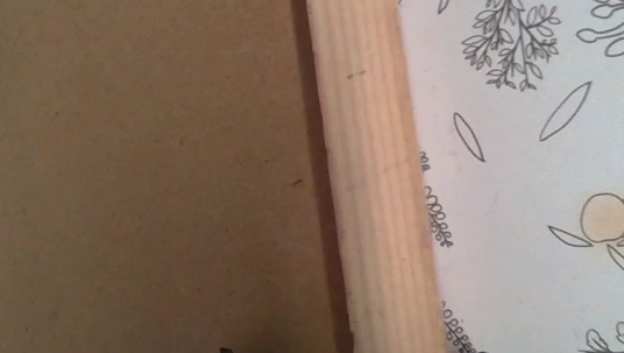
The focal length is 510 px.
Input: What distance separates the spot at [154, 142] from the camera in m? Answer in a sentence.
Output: The camera is 0.109 metres from the spot at [154, 142].
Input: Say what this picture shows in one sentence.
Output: A pale strip of wood runs between a plain brown surface and a white surface printed with line drawings of leaves and plants.
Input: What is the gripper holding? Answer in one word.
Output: Nothing
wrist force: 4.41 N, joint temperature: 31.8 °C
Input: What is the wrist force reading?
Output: 4.41 N
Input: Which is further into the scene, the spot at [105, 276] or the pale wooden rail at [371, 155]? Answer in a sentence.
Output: The spot at [105, 276] is more distant.
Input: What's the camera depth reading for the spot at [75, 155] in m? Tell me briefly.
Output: Roughly 0.114 metres.
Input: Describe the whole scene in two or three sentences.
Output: A plain brown, cardboard-like surface fills the left side of the view. A pale wooden strip with visible grain runs from top to bottom beside it. To the right is a white surface decorated with dark outlines of leaves and sprigs, along with a pale orange round shape.
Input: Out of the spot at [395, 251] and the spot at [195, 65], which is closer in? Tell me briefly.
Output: Should be the spot at [395, 251].
